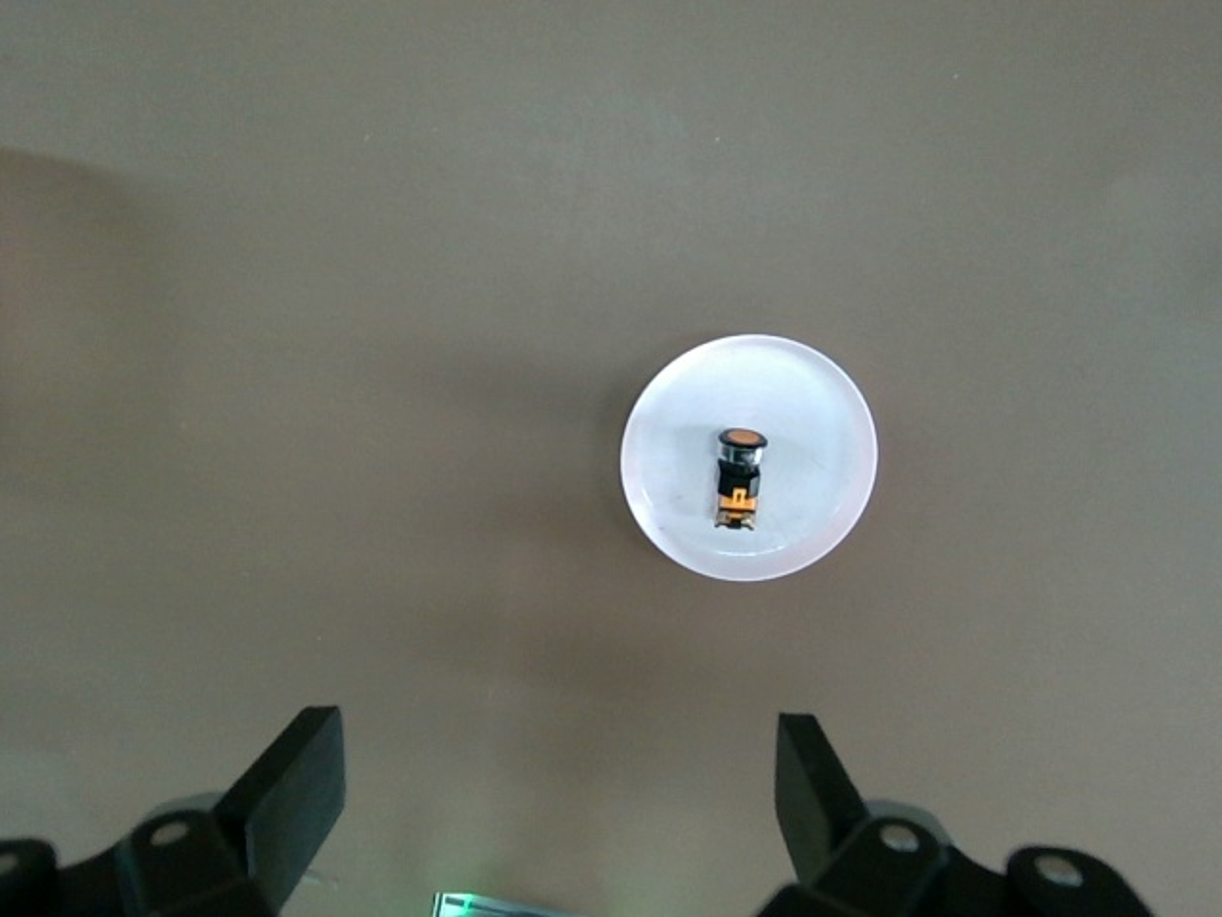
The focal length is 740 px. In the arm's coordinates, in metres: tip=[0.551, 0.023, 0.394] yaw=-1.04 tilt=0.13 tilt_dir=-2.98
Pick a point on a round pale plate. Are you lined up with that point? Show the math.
Round pale plate: pixel (827, 516)
Where the gripper would land: (619, 418)
Gap right in the picture ≈ 0.156 m
Gap up in the picture ≈ -0.074 m
Picture right, in the arm's axes = (cos(yaw), sin(yaw)) = (cos(-1.04), sin(-1.04)) = (0.506, -0.862)
Picture up, in the arm's axes = (-sin(yaw), cos(yaw)) = (0.862, 0.506)
Move = gap right × picture right + gap up × picture up = 0.156 × (0.506, -0.862) + (-0.074) × (0.862, 0.506) = (0.015, -0.172) m
Goal = tip + move = (0.551, 0.023) + (0.015, -0.172) = (0.566, -0.149) m
Length of the move = √(0.015² + (-0.172)²) = 0.173 m
Lined up (within 0.02 m)? 0.173 ≥ 0.02, so no
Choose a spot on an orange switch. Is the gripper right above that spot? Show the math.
Orange switch: pixel (736, 474)
Where the gripper would land: (619, 418)
Gap right in the picture ≈ 0.082 m
Gap up in the picture ≈ -0.034 m
Picture right, in the arm's axes = (cos(yaw), sin(yaw)) = (cos(-1.04), sin(-1.04)) = (0.506, -0.862)
Picture up, in the arm's axes = (-sin(yaw), cos(yaw)) = (0.862, 0.506)
Move = gap right × picture right + gap up × picture up = 0.082 × (0.506, -0.862) + (-0.034) × (0.862, 0.506) = (0.012, -0.088) m
Goal = tip + move = (0.551, 0.023) + (0.012, -0.088) = (0.563, -0.065) m
Length of the move = √(0.012² + (-0.088)²) = 0.089 m
Lined up (within 0.02 m)? 0.089 ≥ 0.02, so no
